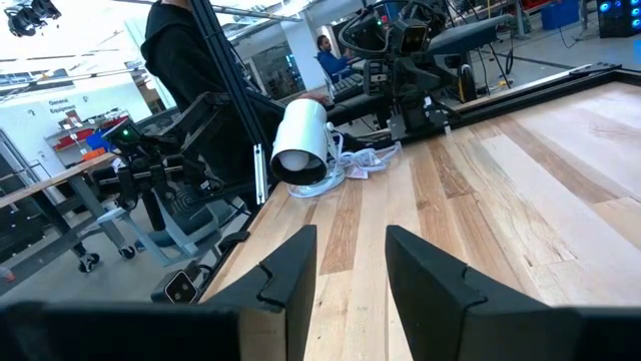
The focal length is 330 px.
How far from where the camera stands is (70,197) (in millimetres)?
3443

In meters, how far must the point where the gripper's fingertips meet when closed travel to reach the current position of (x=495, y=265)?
0.274

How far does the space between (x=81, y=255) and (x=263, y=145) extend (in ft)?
12.102

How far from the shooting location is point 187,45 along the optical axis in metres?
0.876

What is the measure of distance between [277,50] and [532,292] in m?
5.705

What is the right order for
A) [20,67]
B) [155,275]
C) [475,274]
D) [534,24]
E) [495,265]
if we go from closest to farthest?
[475,274] < [495,265] < [155,275] < [20,67] < [534,24]

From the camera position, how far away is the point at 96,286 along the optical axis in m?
2.901

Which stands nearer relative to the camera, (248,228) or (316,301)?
(316,301)

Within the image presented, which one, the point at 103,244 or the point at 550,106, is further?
the point at 103,244

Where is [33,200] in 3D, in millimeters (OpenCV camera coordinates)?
(-2877, 179, 3237)

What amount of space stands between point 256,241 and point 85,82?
5653mm

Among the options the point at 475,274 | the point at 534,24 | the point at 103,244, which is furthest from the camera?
the point at 534,24

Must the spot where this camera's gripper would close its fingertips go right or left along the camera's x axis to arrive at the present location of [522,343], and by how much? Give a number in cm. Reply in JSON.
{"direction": "right", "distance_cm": 1.7}

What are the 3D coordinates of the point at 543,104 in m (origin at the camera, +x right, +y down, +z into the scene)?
(0.443, -0.154, 0.642)

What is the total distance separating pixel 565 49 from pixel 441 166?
4694 mm

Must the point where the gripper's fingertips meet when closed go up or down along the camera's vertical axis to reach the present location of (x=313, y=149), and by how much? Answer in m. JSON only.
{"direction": "up", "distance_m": 0.077}

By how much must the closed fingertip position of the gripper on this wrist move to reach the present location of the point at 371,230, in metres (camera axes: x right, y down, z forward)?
(0.061, 0.049, 0.353)

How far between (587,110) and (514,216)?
0.327 metres

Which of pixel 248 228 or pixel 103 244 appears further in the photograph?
pixel 103 244

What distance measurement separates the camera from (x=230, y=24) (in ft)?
17.261

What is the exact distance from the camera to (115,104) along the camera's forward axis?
496.9 cm

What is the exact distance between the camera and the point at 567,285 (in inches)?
10.68

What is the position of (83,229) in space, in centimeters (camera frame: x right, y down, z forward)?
(-253.9, 50.2, 346.2)

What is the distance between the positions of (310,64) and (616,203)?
5569mm

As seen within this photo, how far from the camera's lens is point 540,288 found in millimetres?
278

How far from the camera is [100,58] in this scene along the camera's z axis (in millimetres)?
4801

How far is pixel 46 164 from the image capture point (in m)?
4.745
